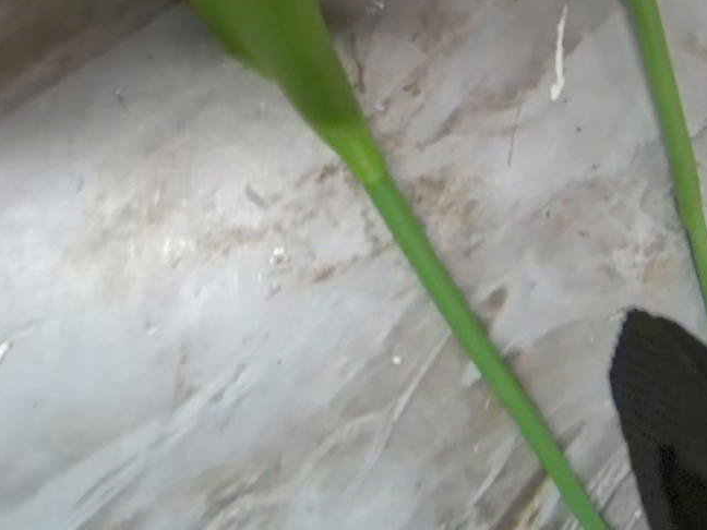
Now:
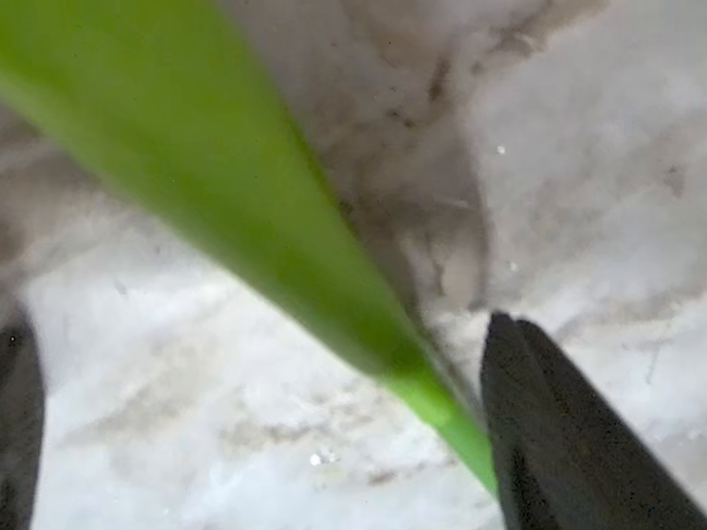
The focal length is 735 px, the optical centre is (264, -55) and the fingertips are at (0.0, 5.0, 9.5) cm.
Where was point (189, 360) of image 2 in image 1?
[172, 165]
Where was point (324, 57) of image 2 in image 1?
out of view
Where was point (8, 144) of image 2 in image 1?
out of view
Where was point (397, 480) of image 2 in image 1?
[335, 276]
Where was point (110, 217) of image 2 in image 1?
[115, 25]
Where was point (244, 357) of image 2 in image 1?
[216, 160]
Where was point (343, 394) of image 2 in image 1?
[293, 191]
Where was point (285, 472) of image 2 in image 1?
[248, 276]
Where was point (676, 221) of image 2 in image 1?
[517, 22]
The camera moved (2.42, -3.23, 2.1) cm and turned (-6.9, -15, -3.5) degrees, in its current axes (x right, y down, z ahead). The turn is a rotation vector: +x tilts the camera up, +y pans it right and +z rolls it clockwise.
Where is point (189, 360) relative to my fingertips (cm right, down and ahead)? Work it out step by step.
In image 1: (172, 165)
Lens distortion: small
Without the rotation = (172, 165) rotated by (6.9, 15, 3.5) degrees = (355, 71)
Shift in y = 71 − 360 = -289 px
Pixels from centre = 71 − (-55) = 126 px
Depth = (focal length × move down − pixels from centre × move ahead) ÷ shift = (735 × (-3.23) − 126 × 2.1) ÷ (-289) = (-2374.05 − 264.6) ÷ (-289) = -2638.65 ÷ (-289) = 9.1 cm
Right of the camera ≈ -0.9 cm
Down from the camera ≈ 4.8 cm
Offset = (right, down, depth) − fingertips = (-0.9, 4.8, 9.1) − (0.0, 5.0, 9.5) = (-0.9, -0.2, -0.4) cm
Is that point where the fingertips would close? yes
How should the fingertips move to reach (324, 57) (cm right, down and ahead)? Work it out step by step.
In image 1: out of view, so can't triangulate
Depth ≈ 8.3 cm
Right of the camera = (x − centre x) × depth ÷ focal length = (324 − 264) × 8.3 ÷ 735 = 0.7 cm
Down from the camera = (y − centre y) × depth ÷ focal length = (57 − (-55)) × 8.3 ÷ 735 = 1.3 cm
Offset = (right, down, depth) − fingertips = (0.7, 1.3, 8.3) − (0.0, 5.0, 9.5) = (0.7, -3.7, -1.2) cm
Is that point where the fingertips would close? no
